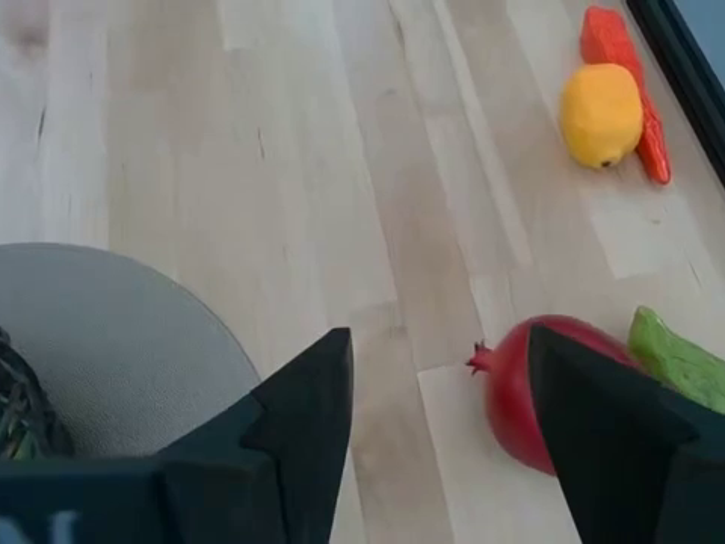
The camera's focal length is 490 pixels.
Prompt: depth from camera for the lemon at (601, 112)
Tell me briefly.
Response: Around 0.310 meters.

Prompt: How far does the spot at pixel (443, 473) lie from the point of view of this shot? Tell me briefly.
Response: Its depth is about 0.279 meters.

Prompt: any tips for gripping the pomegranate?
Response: Close the jaws gently around its round middle and keep clear of the pointed crown.

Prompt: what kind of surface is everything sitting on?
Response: It's a light wood tabletop with visible plank seams.

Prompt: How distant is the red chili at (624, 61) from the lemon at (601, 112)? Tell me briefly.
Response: I get 0.062 meters.

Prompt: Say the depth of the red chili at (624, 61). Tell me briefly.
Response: The depth is 0.337 meters.

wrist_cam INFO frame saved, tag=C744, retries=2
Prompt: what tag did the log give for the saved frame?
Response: C744

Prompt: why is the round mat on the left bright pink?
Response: It isn't pink, the round mat on the left is grey.

